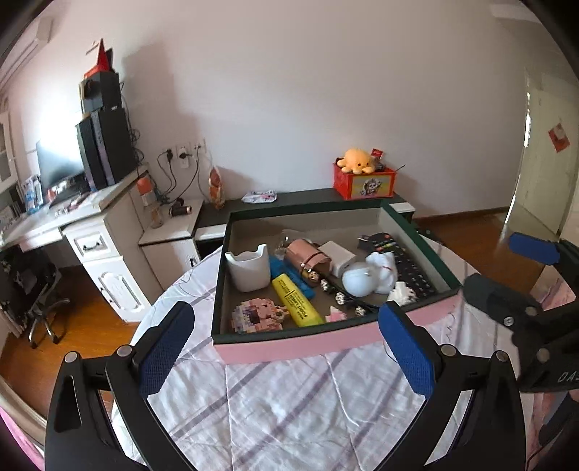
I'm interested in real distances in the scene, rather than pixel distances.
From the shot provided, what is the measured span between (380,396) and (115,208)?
103.8 cm

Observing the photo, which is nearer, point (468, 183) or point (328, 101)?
point (328, 101)

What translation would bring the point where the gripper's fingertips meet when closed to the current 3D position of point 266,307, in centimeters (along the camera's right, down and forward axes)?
(-1.9, 4.2, 11.2)

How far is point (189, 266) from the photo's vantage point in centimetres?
104.3

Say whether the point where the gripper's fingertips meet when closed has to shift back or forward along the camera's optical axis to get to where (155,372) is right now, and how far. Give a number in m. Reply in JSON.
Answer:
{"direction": "back", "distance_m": 0.065}

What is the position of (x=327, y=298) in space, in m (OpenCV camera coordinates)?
(0.055, 0.075, 0.271)

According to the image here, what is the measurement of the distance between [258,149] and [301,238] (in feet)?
3.277

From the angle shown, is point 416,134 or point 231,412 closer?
point 231,412

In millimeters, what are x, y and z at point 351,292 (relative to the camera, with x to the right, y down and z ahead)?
(83, 66, 257)

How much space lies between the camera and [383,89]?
3.400 feet

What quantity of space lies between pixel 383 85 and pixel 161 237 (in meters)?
1.504

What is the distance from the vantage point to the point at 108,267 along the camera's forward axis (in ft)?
2.562

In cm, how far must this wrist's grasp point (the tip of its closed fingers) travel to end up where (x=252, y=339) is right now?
8.1

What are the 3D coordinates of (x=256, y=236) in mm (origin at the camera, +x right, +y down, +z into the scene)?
(-48, -4, 387)

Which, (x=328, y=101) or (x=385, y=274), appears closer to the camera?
(x=385, y=274)

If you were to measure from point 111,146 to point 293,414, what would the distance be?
3.773ft

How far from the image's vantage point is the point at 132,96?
83.0 cm

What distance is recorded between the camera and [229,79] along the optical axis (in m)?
0.916

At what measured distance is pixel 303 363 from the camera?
206 mm

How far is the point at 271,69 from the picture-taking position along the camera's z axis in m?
0.919

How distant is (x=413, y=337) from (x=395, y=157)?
5.024ft

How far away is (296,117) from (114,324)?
1.613 m

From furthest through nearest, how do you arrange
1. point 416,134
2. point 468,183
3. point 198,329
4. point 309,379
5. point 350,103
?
point 468,183, point 416,134, point 350,103, point 198,329, point 309,379

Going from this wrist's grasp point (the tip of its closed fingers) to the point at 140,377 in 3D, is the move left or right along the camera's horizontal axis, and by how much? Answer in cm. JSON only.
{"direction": "left", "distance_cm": 5.1}

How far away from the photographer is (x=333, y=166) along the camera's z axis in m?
1.276

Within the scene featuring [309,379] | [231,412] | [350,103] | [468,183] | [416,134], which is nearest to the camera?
[231,412]

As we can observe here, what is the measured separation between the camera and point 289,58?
89.6 cm
